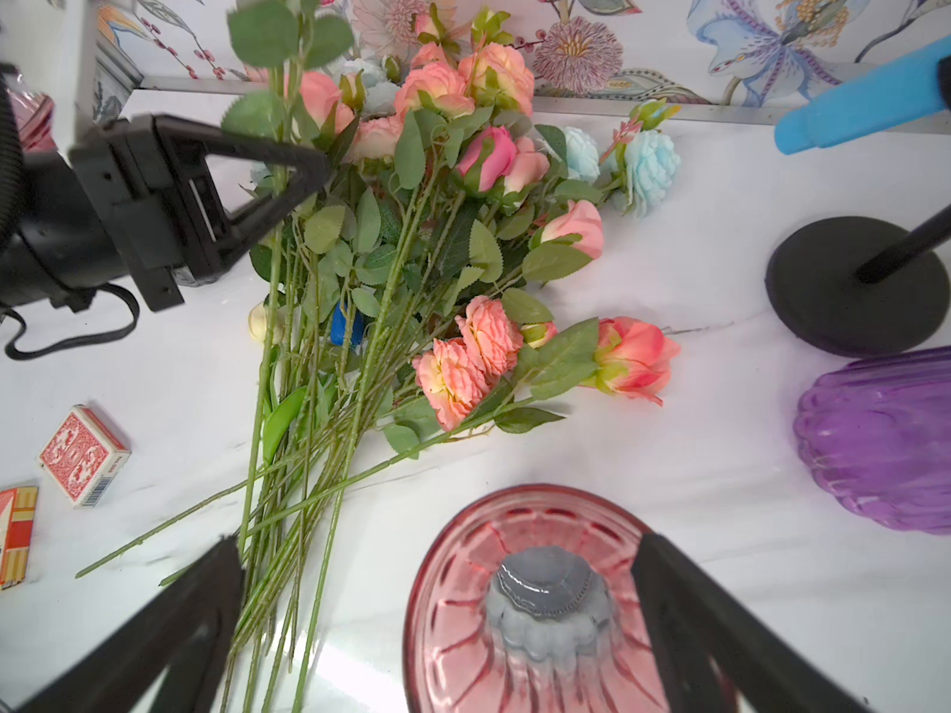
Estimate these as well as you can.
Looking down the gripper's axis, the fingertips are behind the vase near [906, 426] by 0.122 m.
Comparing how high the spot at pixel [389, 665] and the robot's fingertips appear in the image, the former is lower.
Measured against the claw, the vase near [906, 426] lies right.
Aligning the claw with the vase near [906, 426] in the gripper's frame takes 0.267 m right and 0.054 m down.
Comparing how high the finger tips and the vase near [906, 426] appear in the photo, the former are lower.
